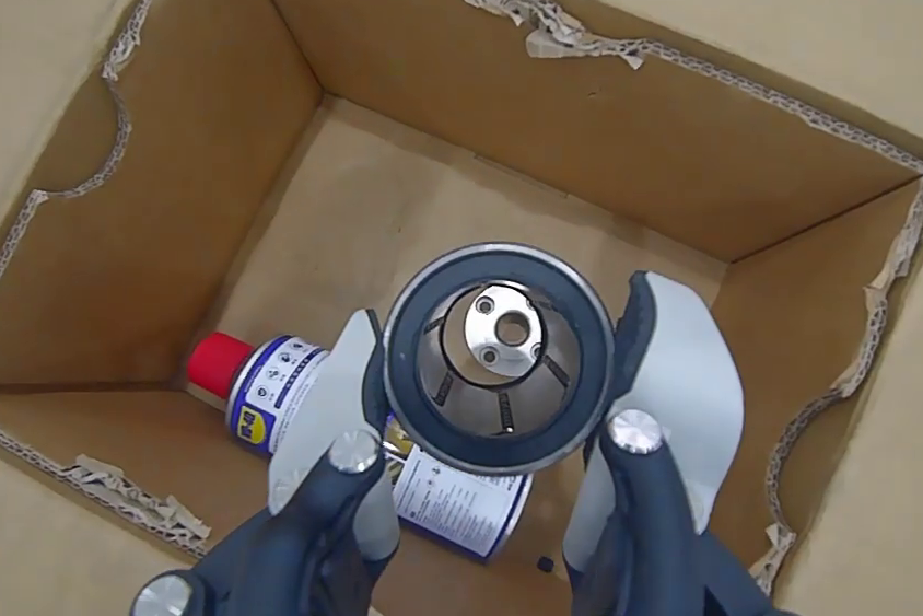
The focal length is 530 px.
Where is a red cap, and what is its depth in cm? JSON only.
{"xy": [212, 368], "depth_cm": 28.3}
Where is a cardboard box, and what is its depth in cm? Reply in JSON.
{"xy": [698, 23], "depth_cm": 17.9}
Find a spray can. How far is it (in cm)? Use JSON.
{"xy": [260, 384], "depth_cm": 26.5}
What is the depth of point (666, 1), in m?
0.179
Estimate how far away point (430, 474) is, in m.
0.256
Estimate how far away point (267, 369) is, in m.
0.268
